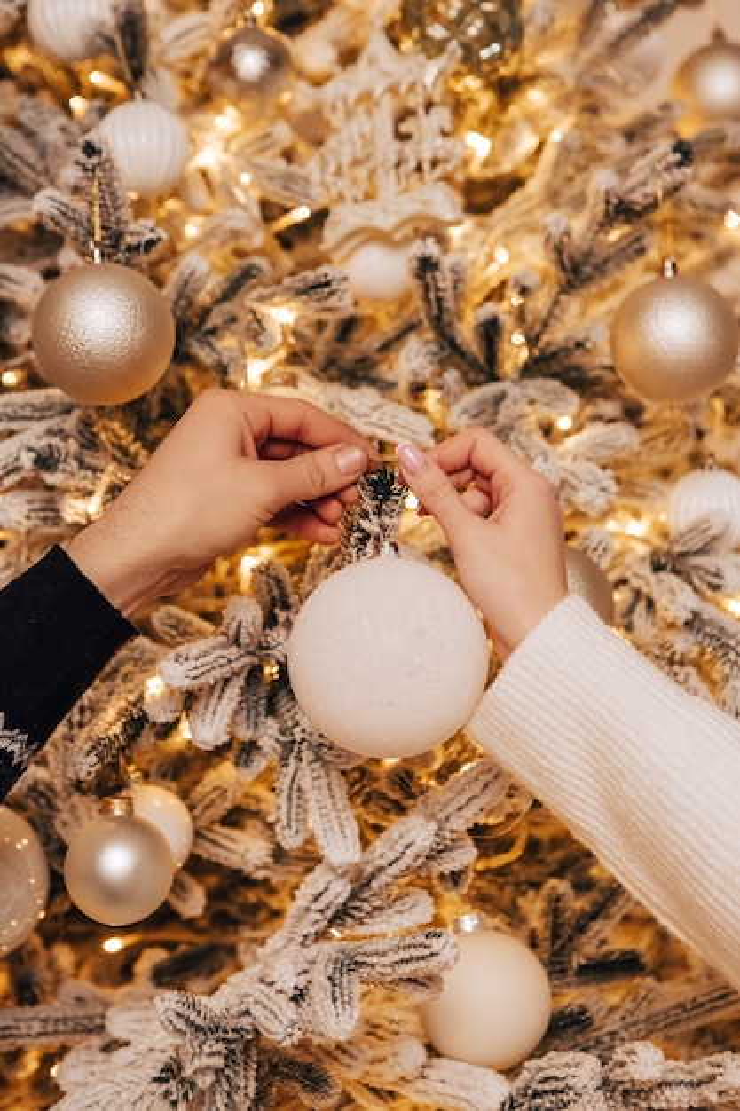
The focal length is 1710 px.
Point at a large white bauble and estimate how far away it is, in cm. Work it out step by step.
Pixel: (387, 657)
Edge pixels: (384, 756), (393, 556)
Apparent size = sqrt((393 - 384)^2 + (756 - 556)^2) = 200 px
Actual size: about 9.7 cm
Depth = focal length * actual size / apparent size = 1710 * 9.7 / 200 = 82.9 cm
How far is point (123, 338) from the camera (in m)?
0.98
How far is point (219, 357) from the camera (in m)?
1.09
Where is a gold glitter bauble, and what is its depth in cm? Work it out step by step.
Pixel: (103, 334)
Edge pixels: (38, 306), (169, 362)
Apparent size = sqrt((169 - 38)^2 + (362 - 306)^2) = 142 px
Actual size: about 8.2 cm
Depth = focal length * actual size / apparent size = 1710 * 8.2 / 142 = 98.7 cm
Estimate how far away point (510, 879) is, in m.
1.13
